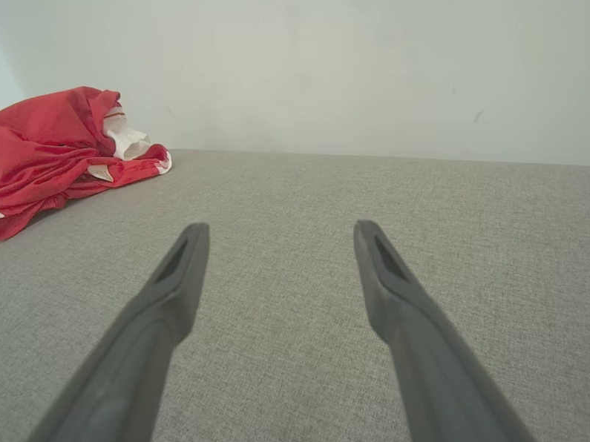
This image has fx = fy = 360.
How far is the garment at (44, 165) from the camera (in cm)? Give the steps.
Real span ≈ 14.4 cm
Endpoints: (18, 103), (62, 207)
Span in the image = √((62 − 18)² + (207 − 103)²) = 113 px
Depth = focal length × real span / span in the image = 360 × 14.4 / 113 = 45.9 cm
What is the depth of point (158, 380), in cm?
7.3
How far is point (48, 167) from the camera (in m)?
0.422
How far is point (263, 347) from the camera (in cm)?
21.4
